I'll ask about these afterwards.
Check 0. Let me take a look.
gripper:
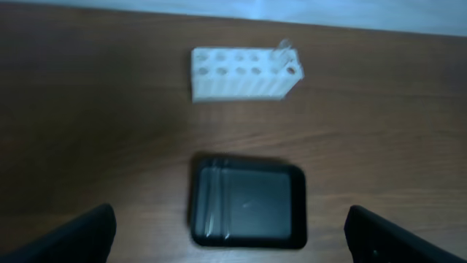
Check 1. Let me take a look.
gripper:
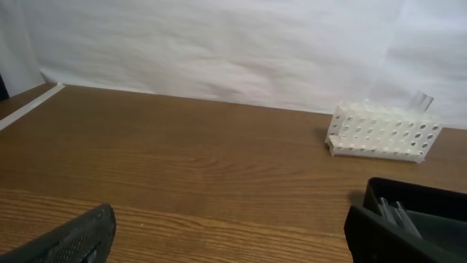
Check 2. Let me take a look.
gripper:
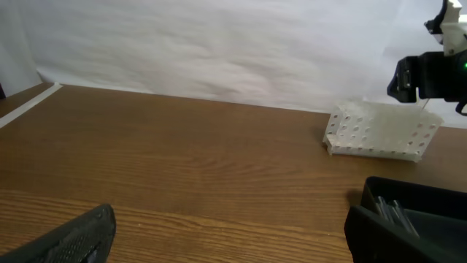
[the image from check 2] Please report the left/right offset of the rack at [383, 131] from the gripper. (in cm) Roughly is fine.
right 27

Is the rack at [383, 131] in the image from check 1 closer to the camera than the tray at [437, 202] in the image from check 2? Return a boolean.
false

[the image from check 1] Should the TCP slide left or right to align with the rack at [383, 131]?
right

